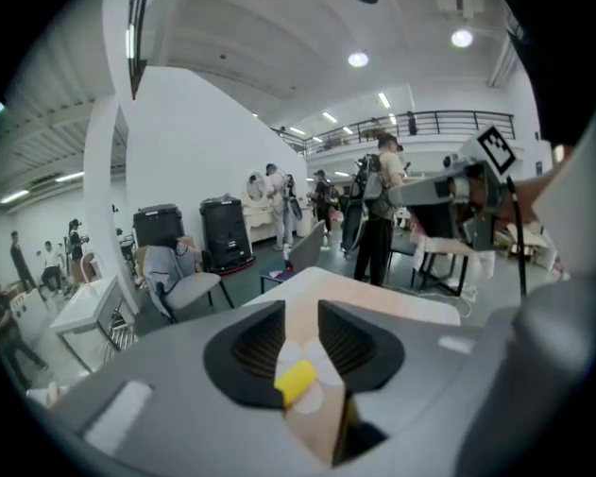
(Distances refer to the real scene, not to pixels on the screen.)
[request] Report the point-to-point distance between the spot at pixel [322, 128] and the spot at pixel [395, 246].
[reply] About 7.70 meters
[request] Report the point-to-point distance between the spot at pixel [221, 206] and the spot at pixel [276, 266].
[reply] About 1.12 meters
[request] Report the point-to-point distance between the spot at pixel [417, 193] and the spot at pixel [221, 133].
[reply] About 3.04 meters
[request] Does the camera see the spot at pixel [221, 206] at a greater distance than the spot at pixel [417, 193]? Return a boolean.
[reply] True
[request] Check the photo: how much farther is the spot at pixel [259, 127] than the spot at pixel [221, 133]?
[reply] About 0.55 meters
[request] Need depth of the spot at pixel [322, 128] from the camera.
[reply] About 6.34 meters
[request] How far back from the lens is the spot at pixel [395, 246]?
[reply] About 1.47 meters
